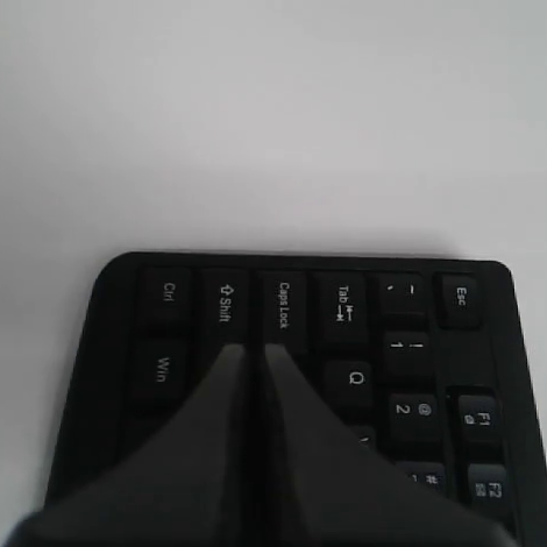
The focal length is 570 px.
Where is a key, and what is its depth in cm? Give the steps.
Pixel: (284, 288)
Edges: (263, 313), (306, 313)
Apparent size = 306 - 263 = 43 px
Actual size ≈ 1.4 cm
Depth = focal length · actual size / apparent size = 570 · 1.4 / 43 = 18.6 cm
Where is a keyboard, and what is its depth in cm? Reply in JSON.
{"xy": [407, 343], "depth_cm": 17.7}
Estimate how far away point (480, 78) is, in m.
0.248
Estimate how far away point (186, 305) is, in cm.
18.1
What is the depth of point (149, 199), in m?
0.217
